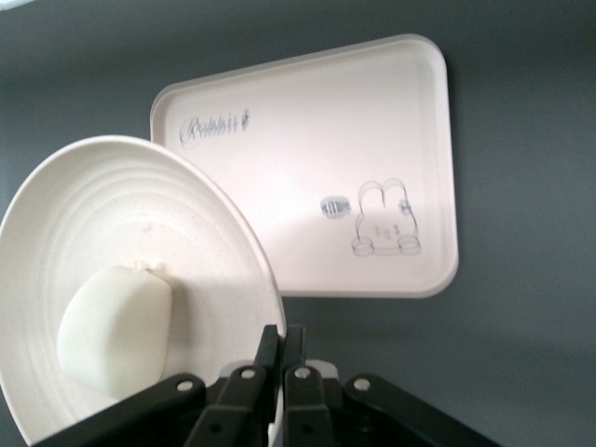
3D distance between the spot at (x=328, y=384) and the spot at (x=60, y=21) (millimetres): 551
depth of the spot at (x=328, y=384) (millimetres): 120
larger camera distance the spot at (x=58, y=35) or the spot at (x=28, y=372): spot at (x=58, y=35)
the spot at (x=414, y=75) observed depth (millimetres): 308
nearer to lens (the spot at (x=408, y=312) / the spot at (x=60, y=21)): spot at (x=408, y=312)
